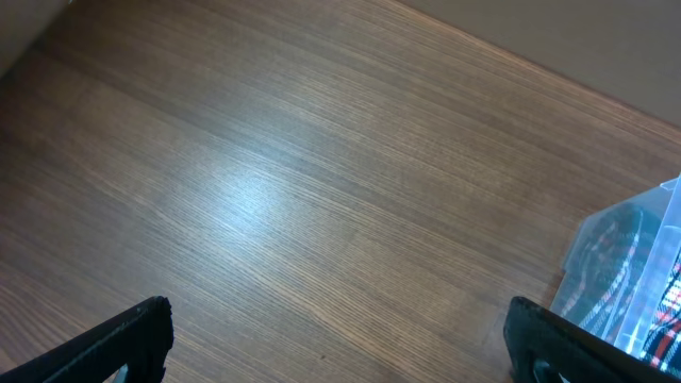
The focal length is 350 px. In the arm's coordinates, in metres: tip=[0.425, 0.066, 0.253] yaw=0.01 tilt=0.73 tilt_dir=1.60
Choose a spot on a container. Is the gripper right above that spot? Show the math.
Container: at (642, 217)
Spot straight below the gripper: (343, 296)
Offset right in the picture ≈ 0.234 m
Offset up in the picture ≈ 0.062 m
Picture right, in the arm's axes = (cos(yaw), sin(yaw)) = (cos(0.01), sin(0.01)) = (1.000, 0.010)
Picture up, in the arm's axes = (-sin(yaw), cos(yaw)) = (-0.010, 1.000)
Move = offset right · picture right + offset up · picture up = 0.234 · (1.000, 0.010) + 0.062 · (-0.010, 1.000) = (0.233, 0.064) m
New position = tip + move = (0.425, 0.066) + (0.233, 0.064) = (0.658, 0.130) m
Distance to move = √(0.233² + 0.064²) = 0.242 m
Lined up (within 0.02 m)? 0.242 ≥ 0.02, so no
